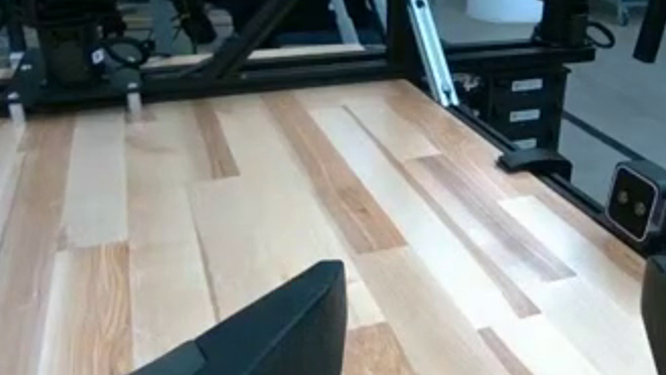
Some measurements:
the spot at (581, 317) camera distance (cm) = 37.5
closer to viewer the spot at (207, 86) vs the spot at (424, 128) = spot at (424, 128)
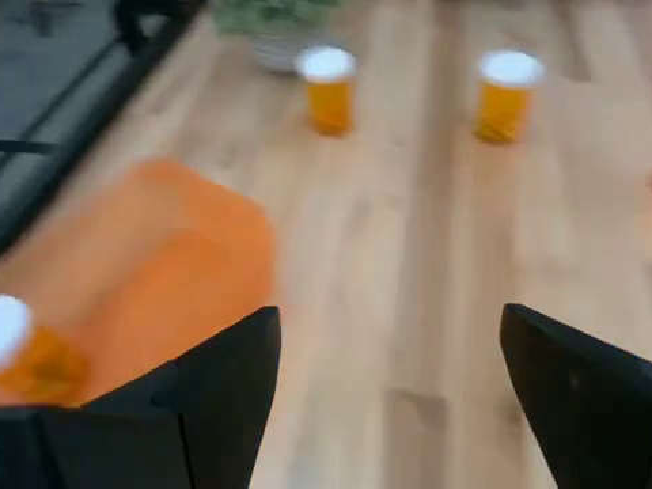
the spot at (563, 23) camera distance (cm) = 50.8
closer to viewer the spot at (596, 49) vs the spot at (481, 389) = spot at (481, 389)
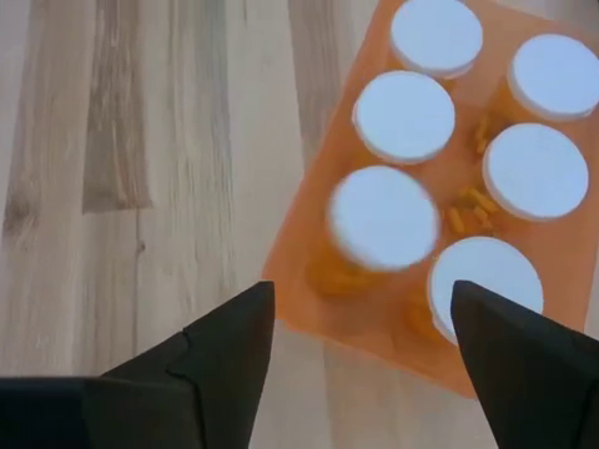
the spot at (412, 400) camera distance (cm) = 21.1
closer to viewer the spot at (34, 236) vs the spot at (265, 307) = spot at (265, 307)
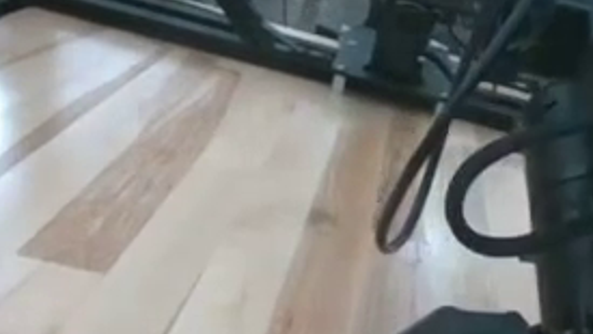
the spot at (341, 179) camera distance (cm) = 55.0
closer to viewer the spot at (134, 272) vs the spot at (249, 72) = spot at (134, 272)
